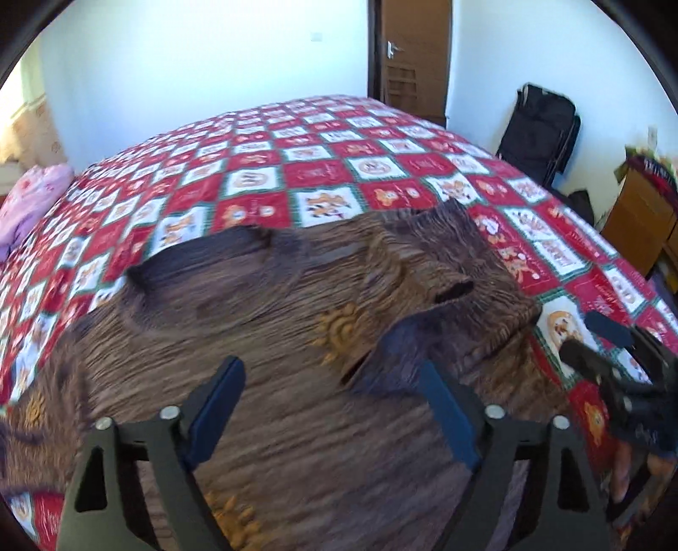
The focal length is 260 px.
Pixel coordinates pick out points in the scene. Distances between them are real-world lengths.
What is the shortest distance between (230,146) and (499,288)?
1.893 feet

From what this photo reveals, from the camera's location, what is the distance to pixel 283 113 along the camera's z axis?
73.5 cm

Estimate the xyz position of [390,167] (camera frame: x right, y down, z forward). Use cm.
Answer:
(9.6, -19.8, 38.1)

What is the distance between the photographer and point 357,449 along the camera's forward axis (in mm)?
131

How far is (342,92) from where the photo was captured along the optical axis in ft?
5.608

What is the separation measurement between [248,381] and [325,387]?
0.052 m

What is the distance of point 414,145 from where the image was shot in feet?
1.496

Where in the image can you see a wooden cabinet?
(640, 221)

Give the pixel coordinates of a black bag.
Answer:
(538, 132)

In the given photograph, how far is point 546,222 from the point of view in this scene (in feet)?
0.940

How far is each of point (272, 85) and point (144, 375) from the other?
2.164 meters

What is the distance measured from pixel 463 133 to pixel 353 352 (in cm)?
271.2

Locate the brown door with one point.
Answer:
(415, 55)

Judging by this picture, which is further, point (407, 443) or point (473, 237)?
point (473, 237)

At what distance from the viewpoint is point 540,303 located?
197 mm

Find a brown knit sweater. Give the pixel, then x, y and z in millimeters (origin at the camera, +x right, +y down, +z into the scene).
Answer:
(254,339), at (-56, 37, 181)

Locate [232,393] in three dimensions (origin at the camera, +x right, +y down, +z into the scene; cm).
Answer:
(-3.9, 4.1, 9.1)

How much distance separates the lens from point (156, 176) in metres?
0.444

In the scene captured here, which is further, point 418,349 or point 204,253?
point 204,253

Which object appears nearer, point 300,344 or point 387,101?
point 300,344

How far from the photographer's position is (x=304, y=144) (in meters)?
0.466
